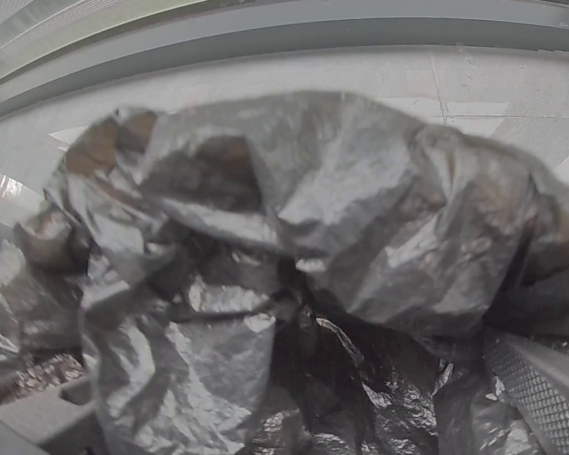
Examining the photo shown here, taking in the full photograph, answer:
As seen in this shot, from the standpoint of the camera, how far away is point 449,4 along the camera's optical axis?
26.8 cm

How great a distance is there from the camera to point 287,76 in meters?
0.344

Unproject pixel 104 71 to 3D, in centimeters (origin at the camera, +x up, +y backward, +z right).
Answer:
(24.6, -42.0, -31.4)

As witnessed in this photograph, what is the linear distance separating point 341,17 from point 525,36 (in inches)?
10.08

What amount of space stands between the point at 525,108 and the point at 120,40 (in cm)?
61.5

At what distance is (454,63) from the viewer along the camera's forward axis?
29.1 cm

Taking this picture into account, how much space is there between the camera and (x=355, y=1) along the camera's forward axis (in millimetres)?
301

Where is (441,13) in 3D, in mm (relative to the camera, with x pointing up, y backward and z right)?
(265, -268, 188)

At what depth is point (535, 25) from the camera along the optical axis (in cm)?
23.2

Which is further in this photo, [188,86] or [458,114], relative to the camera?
[188,86]

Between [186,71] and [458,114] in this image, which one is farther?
[186,71]

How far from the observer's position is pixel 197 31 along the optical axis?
357 mm

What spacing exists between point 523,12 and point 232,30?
400mm

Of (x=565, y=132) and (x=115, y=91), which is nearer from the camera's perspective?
(x=565, y=132)

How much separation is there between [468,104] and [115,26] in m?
0.573

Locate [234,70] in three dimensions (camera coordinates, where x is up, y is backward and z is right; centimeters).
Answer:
(21.2, -36.9, -7.6)

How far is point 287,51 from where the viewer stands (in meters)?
0.355

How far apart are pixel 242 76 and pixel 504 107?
34.1 cm

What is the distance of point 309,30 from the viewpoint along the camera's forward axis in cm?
32.2

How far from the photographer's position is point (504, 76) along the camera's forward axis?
0.884 feet

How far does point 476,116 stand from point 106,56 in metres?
0.558
